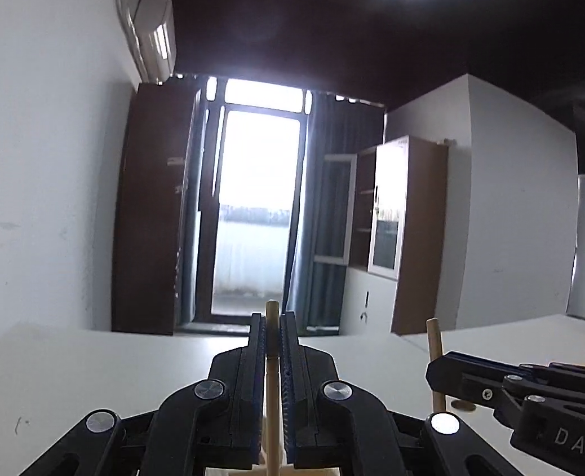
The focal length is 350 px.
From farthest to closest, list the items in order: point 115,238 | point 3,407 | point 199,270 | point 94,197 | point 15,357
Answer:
point 199,270 → point 115,238 → point 94,197 → point 15,357 → point 3,407

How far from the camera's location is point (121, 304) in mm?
1934

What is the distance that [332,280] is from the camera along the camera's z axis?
9.869 feet

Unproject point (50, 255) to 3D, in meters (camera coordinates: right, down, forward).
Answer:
(-0.873, 0.061, 1.033)

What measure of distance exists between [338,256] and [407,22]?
2.02 m

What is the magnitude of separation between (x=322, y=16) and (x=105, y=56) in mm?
1570

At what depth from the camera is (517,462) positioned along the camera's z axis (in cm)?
33.2

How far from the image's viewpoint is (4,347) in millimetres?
512

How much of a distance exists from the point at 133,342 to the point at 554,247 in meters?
2.85

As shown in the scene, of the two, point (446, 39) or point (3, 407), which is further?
point (446, 39)

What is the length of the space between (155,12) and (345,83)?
1789 mm

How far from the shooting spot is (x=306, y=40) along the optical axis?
2446mm

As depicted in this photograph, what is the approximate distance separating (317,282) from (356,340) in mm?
2091

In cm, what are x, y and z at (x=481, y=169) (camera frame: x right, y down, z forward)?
(123.7, -44.6, 200.1)

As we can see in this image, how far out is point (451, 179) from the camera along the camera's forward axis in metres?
2.19

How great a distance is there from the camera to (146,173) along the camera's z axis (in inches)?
77.15

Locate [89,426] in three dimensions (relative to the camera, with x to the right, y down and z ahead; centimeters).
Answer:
(-4.5, 4.3, 6.0)

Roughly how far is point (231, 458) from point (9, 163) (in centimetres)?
102.1

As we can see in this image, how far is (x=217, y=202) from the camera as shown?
283.0cm

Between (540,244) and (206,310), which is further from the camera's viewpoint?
(206,310)

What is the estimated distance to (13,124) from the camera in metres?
0.69

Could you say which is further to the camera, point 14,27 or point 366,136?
point 366,136

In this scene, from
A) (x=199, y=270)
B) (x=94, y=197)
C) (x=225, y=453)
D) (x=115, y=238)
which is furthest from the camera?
(x=199, y=270)
